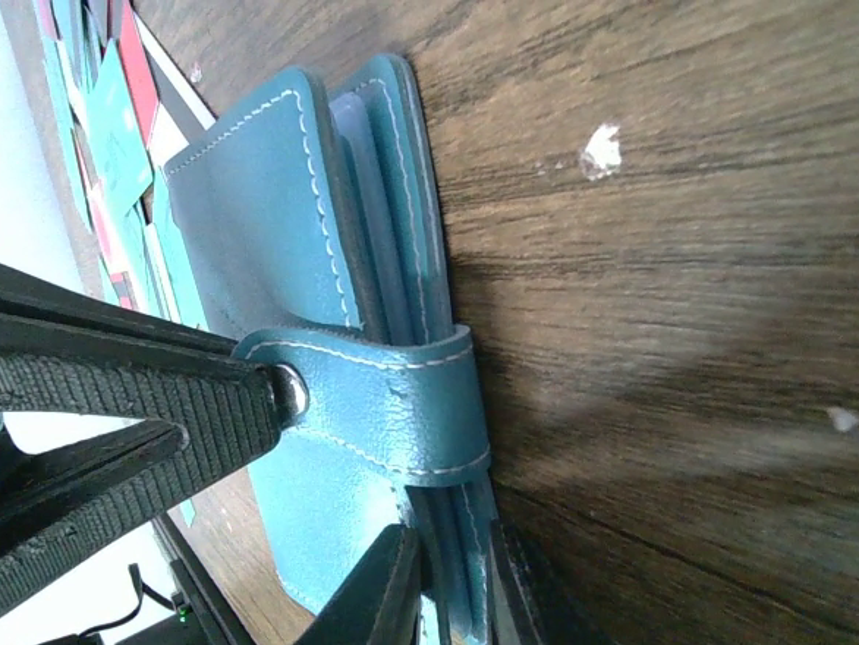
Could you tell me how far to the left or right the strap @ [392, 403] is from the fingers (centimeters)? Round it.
Looks like 1 centimeter to the left.
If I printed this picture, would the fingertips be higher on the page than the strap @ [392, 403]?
No.
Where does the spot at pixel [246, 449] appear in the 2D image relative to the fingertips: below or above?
The spot at pixel [246, 449] appears above the fingertips in the 2D image.
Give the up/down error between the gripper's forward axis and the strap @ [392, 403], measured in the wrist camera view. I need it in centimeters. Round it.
Should be 3 centimeters up.
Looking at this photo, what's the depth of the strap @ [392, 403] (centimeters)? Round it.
8 centimeters.
